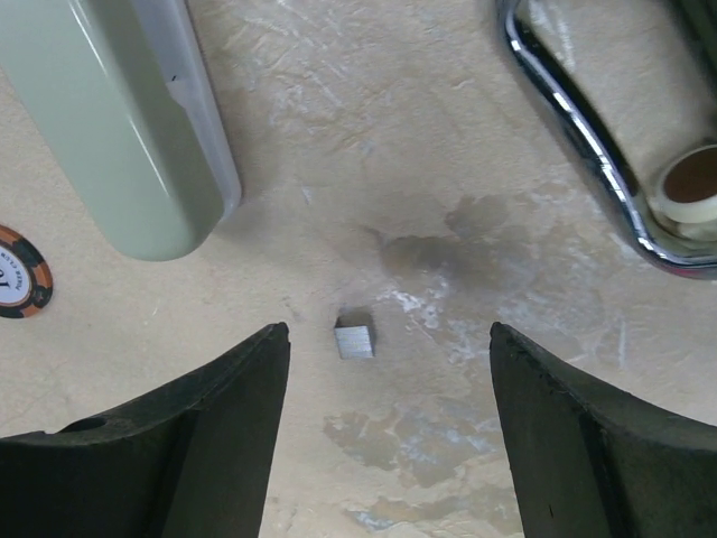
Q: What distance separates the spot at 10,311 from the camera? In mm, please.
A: approx. 198 millimeters
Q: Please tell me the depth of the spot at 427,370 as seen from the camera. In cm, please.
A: approx. 18.5 centimeters
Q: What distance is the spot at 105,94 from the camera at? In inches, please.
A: approx. 4.4 inches
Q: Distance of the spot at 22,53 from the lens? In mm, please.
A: approx. 110 millimeters
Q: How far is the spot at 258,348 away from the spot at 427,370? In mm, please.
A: approx. 85 millimeters
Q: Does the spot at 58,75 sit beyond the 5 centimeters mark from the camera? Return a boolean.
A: true
